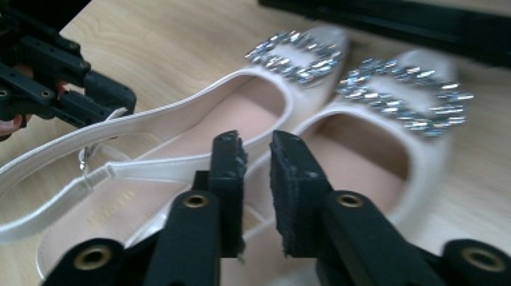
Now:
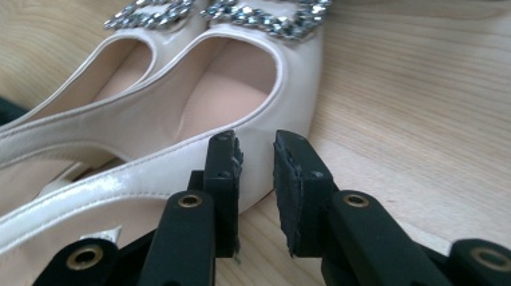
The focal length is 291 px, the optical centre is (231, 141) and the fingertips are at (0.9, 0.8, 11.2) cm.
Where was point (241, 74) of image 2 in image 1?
[362, 146]
